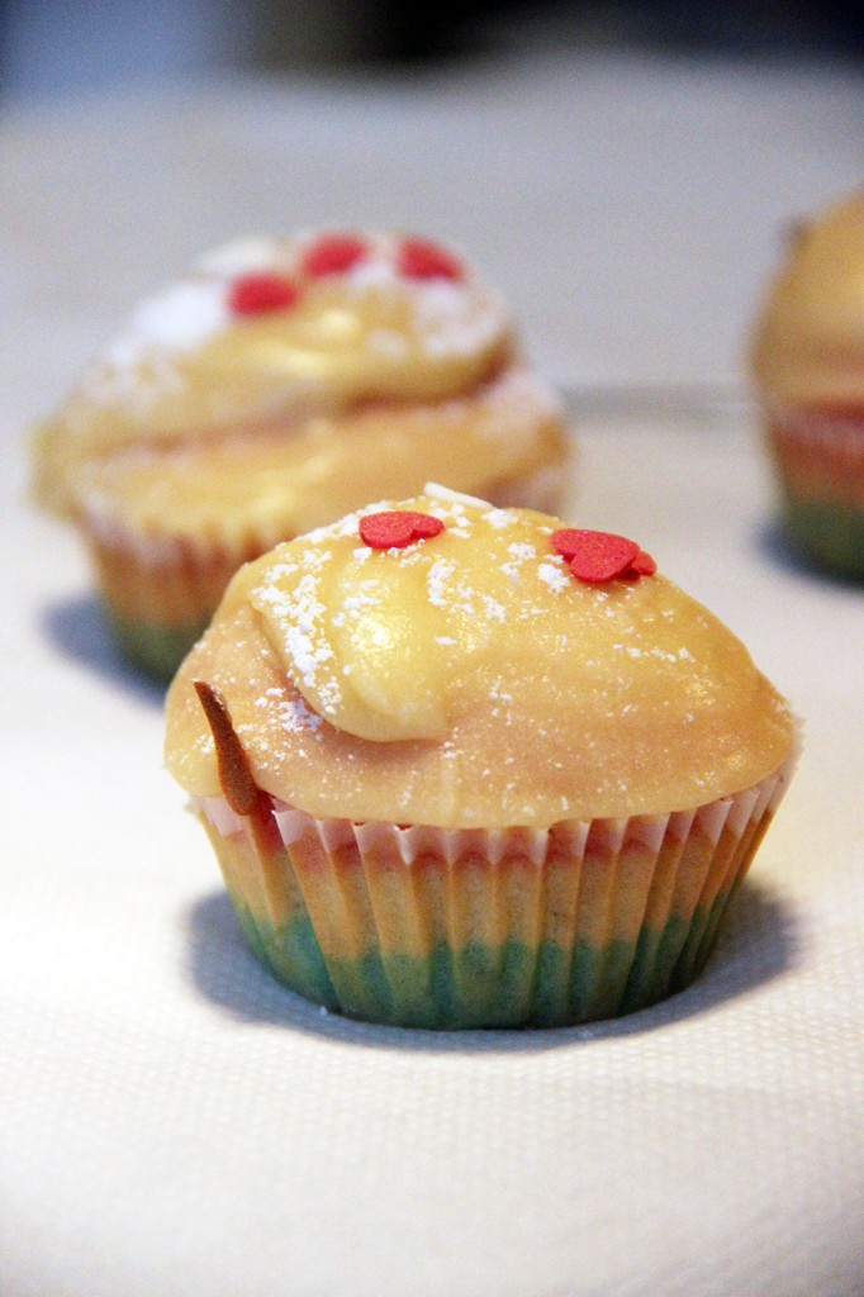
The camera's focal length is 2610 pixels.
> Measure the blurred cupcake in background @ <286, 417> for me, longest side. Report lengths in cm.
7.5 centimeters
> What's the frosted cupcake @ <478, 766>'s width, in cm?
6.5 centimeters
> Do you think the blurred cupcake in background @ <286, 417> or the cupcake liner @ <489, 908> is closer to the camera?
the cupcake liner
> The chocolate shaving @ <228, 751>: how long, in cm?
1.5 centimeters
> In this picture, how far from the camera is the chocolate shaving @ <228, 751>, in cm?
27.8 centimeters
